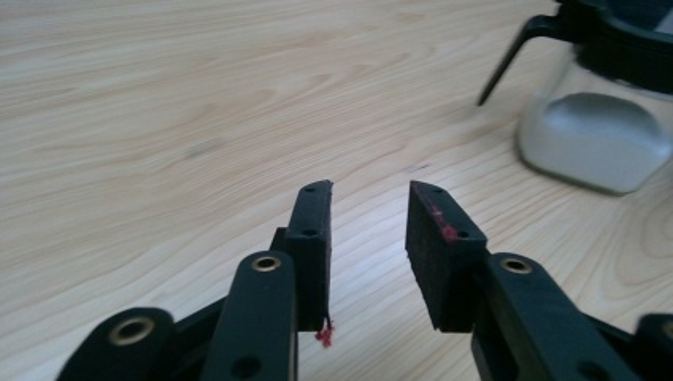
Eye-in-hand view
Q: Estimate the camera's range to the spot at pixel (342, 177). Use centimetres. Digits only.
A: 19.8
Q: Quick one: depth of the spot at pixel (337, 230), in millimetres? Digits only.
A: 172
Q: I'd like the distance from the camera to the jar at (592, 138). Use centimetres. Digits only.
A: 18.6
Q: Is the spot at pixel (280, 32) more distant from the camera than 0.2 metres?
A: Yes
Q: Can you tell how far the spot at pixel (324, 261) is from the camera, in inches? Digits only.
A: 3.0
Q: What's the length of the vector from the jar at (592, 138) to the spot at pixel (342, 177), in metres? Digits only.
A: 0.139
